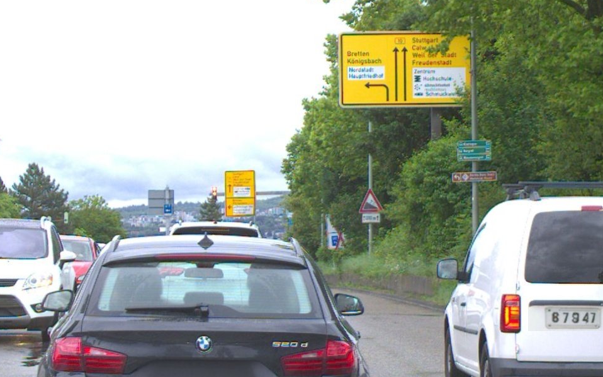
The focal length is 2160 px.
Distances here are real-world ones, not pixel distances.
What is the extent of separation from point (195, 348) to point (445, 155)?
4361cm

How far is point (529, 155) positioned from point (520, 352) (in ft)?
117

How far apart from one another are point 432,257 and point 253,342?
170ft

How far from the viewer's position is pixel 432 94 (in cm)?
5780

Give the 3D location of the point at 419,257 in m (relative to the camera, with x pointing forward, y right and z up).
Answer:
(67.08, 3.65, -2.13)

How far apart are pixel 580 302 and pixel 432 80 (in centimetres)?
4123

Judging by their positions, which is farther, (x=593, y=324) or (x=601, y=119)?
(x=601, y=119)

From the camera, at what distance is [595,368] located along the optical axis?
54.9ft

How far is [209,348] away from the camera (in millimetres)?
10700

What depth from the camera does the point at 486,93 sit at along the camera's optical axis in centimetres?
5792

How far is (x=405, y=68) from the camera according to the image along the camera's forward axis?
57.8 metres

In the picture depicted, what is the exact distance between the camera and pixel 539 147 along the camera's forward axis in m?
52.5

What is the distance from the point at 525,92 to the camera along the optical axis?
173 ft

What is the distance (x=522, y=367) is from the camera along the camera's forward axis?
668 inches

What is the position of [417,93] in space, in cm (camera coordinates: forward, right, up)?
(5781, 310, 252)

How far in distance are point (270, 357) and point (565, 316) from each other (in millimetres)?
6392

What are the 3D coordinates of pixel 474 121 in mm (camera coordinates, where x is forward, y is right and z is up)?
(53123, 4258, 1635)

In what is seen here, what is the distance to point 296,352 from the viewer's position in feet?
35.1

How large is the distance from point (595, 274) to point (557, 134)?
35686 mm
